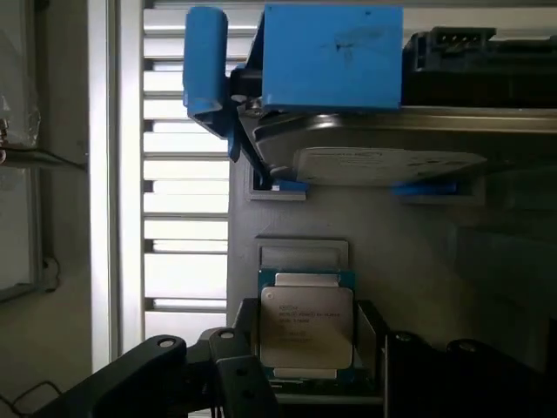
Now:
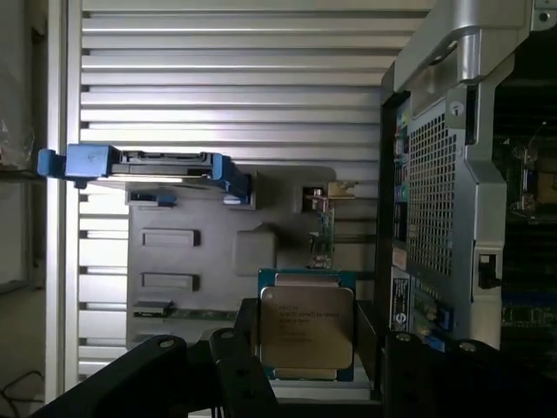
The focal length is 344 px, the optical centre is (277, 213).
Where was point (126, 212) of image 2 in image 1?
[225, 210]
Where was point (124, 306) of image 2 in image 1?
hidden
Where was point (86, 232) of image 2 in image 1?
[154, 242]
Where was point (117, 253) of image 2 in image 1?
[206, 278]
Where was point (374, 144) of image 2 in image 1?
out of view
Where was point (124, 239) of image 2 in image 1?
[219, 255]
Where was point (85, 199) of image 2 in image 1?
[150, 189]
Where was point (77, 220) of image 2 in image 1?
[139, 224]
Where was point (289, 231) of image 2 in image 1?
hidden
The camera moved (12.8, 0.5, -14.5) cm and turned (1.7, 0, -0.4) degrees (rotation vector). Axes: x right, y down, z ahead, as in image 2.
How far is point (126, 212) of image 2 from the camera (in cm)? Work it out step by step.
In image 1: (225, 210)
Lens distortion: small
With the camera's turn undone = (225, 210) rotated by (-1.7, 0, 0.4) degrees = (225, 220)
Shift in x = 225 - 126 = 99 px
Pixels from centre = 225 - 277 = -52 px
Depth = (focal length * move right - pixels from centre * move ahead) / shift = (344 * 12.8 - (-52) * (-14.5)) / 99 = (4403.2 - 754) / 99 = 3649.2 / 99 = 36.9 cm
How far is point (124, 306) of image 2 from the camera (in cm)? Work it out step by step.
In image 1: hidden, so can't triangulate
Depth: about 37.4 cm
